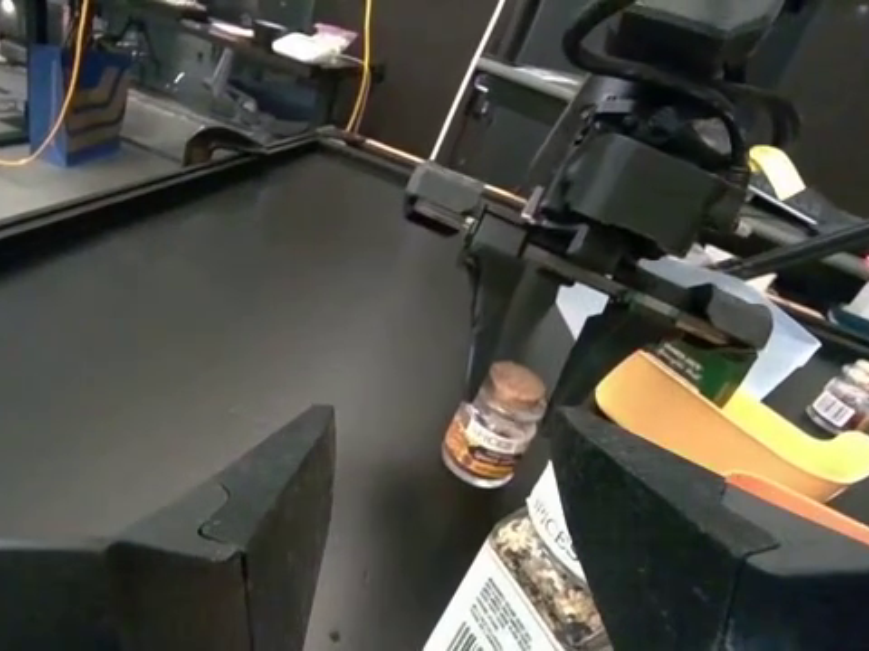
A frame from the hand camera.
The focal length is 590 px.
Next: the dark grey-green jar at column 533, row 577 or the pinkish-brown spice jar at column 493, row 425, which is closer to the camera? Between the dark grey-green jar at column 533, row 577 and the pinkish-brown spice jar at column 493, row 425, the lens is nearest to the dark grey-green jar.
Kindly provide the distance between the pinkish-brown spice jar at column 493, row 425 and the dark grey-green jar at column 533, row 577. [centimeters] Straight-line distance, the pinkish-brown spice jar at column 493, row 425 to the dark grey-green jar at column 533, row 577: 12.8 cm.
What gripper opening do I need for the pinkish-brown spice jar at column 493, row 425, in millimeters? The breadth of the pinkish-brown spice jar at column 493, row 425 is about 39 mm.
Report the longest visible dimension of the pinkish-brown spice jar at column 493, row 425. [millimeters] Measured end to end, the pinkish-brown spice jar at column 493, row 425 is approximately 68 mm.
